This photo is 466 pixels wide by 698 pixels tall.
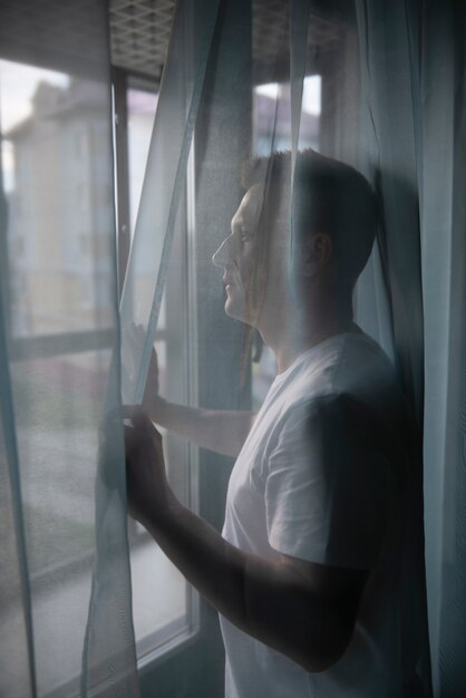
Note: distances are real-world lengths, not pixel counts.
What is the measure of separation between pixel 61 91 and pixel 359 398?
16.9 inches

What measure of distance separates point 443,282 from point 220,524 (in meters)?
0.57

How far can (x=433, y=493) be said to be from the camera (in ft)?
3.48

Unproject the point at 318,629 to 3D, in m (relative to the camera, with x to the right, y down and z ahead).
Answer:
(0.09, 0.30, 0.65)

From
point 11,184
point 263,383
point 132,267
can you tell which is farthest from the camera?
point 263,383

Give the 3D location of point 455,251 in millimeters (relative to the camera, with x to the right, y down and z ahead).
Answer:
(368, -161, 1011)

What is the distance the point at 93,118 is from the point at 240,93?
0.21m

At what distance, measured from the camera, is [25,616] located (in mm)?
555

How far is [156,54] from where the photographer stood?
0.89 m

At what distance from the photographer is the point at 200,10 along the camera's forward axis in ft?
2.09

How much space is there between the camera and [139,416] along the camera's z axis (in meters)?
0.61

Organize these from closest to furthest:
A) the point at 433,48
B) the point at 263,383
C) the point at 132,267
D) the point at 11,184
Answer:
the point at 11,184
the point at 132,267
the point at 263,383
the point at 433,48

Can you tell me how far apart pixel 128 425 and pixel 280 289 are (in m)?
0.24

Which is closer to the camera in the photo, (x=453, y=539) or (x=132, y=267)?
(x=132, y=267)

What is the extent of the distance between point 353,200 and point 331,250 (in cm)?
8

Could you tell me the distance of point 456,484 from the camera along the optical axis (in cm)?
103

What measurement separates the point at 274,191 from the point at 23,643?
53 centimetres

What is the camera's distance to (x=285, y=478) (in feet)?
2.15

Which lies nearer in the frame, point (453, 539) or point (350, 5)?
point (350, 5)

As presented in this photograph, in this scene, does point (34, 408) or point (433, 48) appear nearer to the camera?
point (34, 408)

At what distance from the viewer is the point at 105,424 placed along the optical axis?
0.56 m

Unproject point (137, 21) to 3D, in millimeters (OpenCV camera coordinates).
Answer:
(-117, -401, 750)

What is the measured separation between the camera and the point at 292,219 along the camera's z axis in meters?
0.70
